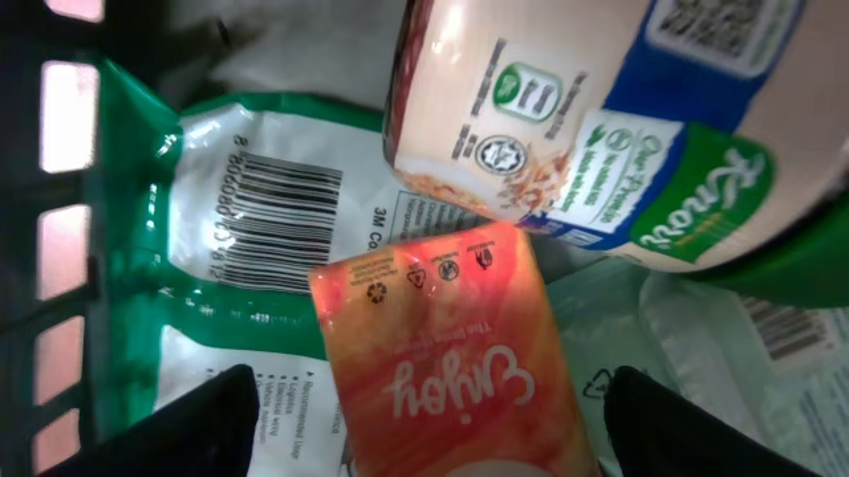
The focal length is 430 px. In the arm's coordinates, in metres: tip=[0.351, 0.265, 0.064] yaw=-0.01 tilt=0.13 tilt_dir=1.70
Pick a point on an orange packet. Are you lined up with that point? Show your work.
Orange packet: at (445, 358)
Where the gripper would land: (423, 391)
Error right in the image ≈ 0.005 m
Error up in the image ≈ 0.009 m
Image right, in the arm's axes = (cos(yaw), sin(yaw)) = (cos(-0.01), sin(-0.01)) = (1.000, -0.010)
Image up, in the arm's axes = (-sin(yaw), cos(yaw)) = (0.010, 1.000)
Move = error right * image right + error up * image up = 0.005 * (1.000, -0.010) + 0.009 * (0.010, 1.000) = (0.005, 0.009) m
New position = tip + move = (0.351, 0.265) + (0.005, 0.009) = (0.356, 0.274) m
Distance to move = sqrt(0.005^2 + 0.009^2) = 0.010 m
Lined up (within 0.02 m)? 0.010 < 0.02, so yes
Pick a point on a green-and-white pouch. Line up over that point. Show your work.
Green-and-white pouch: at (252, 225)
Where the gripper would land: (423, 391)
Error right in the image ≈ -0.047 m
Error up in the image ≈ 0.029 m
Image right, in the arm's axes = (cos(yaw), sin(yaw)) = (cos(-0.01), sin(-0.01)) = (1.000, -0.010)
Image up, in the arm's axes = (-sin(yaw), cos(yaw)) = (0.010, 1.000)
Move = error right * image right + error up * image up = -0.047 * (1.000, -0.010) + 0.029 * (0.010, 1.000) = (-0.047, 0.029) m
New position = tip + move = (0.351, 0.265) + (-0.047, 0.029) = (0.304, 0.294) m
Distance to move = sqrt((-0.047)^2 + 0.029^2) = 0.055 m
Lined up to begin with (within 0.02 m)? 0.055 >= 0.02, so no
